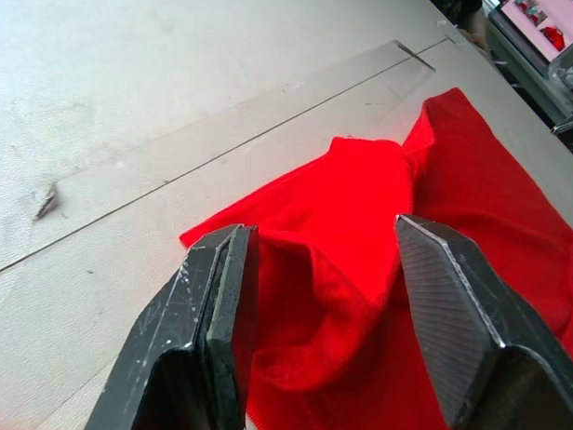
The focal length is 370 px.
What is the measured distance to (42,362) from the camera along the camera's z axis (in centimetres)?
10.4

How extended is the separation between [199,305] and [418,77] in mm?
378

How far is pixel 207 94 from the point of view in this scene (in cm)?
19.9

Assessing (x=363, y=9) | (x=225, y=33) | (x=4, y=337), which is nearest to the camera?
(x=4, y=337)

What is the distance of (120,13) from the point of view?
20.1cm

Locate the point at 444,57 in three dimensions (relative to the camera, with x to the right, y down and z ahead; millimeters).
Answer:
(201, -201, 459)

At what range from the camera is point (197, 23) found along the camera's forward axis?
0.23 meters

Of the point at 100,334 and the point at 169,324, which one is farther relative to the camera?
the point at 100,334

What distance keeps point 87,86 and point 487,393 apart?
0.610 ft

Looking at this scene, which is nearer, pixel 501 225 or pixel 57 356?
pixel 57 356

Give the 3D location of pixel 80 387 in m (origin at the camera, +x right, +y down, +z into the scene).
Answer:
(-0.060, 0.050, 0.105)

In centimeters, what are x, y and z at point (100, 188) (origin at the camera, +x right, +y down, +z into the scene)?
(-7.2, -1.0, 14.1)

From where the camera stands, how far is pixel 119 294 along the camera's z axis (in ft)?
0.41

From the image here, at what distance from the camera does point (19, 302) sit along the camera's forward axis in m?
0.11

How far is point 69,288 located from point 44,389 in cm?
3.0

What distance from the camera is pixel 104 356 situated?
113mm

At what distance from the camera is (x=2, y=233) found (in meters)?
0.12

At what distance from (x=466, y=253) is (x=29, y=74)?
18.1 cm

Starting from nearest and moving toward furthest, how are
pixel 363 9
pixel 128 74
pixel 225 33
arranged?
pixel 128 74, pixel 225 33, pixel 363 9

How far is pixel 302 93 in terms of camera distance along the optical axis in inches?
9.74

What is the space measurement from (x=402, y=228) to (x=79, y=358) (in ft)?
0.34

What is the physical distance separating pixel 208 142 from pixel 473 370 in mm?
151

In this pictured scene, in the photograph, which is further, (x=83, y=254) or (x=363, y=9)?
(x=363, y=9)
